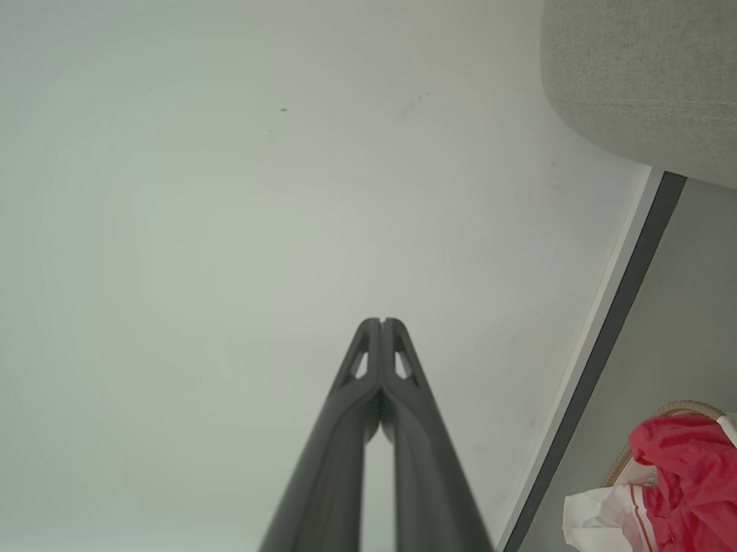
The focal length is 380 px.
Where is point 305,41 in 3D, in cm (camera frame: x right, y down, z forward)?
(-7.7, -28.6, 47.2)

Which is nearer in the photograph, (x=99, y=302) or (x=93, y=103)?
(x=93, y=103)

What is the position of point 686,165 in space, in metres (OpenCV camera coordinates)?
(0.224, -0.079, 0.252)

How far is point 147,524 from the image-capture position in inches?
32.25

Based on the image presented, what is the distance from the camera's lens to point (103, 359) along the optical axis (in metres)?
0.638

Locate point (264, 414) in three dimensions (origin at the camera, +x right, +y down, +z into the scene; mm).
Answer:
(-204, 267, 706)

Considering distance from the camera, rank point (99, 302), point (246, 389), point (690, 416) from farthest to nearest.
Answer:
1. point (246, 389)
2. point (99, 302)
3. point (690, 416)

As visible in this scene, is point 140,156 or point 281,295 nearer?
point 140,156

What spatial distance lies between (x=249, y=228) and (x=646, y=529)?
2.203 ft

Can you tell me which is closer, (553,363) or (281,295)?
(281,295)

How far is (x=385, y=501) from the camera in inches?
30.95

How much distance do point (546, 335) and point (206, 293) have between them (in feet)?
1.933

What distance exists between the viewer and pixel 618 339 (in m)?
0.659

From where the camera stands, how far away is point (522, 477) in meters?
0.813

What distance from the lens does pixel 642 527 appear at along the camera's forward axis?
420mm

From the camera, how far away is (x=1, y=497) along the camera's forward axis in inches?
29.96

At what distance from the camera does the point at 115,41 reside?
461mm

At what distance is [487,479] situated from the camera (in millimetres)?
812

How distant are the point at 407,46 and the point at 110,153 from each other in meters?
0.412

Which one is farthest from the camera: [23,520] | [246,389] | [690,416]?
[23,520]

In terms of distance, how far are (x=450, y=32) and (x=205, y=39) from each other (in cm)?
29.7

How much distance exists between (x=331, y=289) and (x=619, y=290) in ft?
1.618

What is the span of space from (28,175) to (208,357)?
0.359 metres
